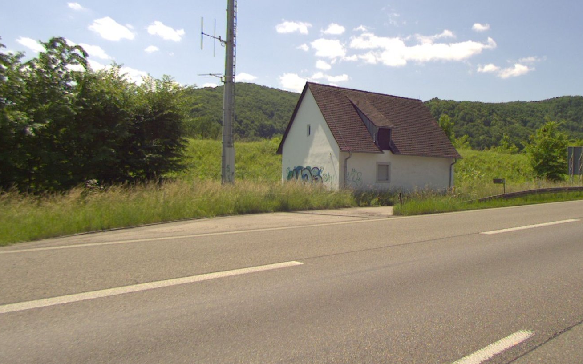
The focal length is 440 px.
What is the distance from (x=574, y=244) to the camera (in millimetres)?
8887

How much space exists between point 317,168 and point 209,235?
16.3 meters

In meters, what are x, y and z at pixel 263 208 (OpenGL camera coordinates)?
(-1.17, -1.11, -19.18)

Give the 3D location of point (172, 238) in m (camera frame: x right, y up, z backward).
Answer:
(-2.78, -1.28, -10.74)

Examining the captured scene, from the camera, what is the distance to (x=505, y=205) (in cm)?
2059

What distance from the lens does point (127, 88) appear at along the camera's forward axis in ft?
68.2

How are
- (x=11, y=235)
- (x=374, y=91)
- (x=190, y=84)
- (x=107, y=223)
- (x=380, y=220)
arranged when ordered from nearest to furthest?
(x=11, y=235)
(x=107, y=223)
(x=380, y=220)
(x=190, y=84)
(x=374, y=91)

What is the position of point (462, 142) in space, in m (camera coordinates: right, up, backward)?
(21.50, 4.77, -54.07)

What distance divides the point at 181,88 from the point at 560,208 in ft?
61.9

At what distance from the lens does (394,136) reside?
90.2 feet

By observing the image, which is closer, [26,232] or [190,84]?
[26,232]

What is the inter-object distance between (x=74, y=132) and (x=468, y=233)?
1524 centimetres

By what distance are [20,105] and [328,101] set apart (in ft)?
51.5

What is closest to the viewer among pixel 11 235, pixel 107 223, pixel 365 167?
pixel 11 235

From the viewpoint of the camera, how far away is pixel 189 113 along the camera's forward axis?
23.3 meters

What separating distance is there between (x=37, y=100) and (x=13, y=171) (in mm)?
2735

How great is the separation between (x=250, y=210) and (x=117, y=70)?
8892 millimetres

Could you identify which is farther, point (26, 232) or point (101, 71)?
point (101, 71)

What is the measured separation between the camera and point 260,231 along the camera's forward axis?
38.8 feet

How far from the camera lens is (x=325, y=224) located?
13320 mm

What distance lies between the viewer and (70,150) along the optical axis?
1868 centimetres

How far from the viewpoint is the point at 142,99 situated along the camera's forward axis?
70.7 feet

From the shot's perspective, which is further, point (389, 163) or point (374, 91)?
point (374, 91)
